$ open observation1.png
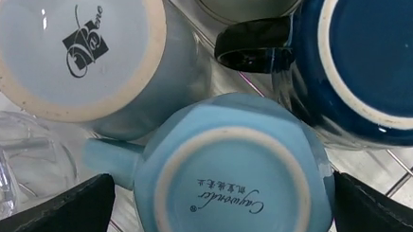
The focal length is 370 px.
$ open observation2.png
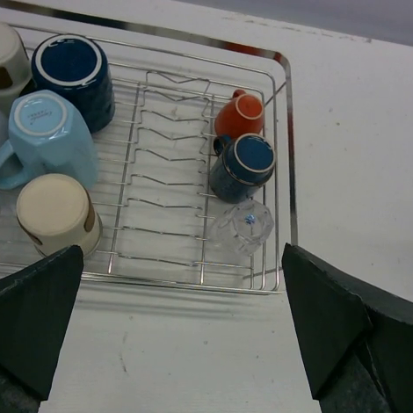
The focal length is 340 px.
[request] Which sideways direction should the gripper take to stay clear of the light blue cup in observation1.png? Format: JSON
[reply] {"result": "right"}
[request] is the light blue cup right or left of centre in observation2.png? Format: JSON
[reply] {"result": "left"}
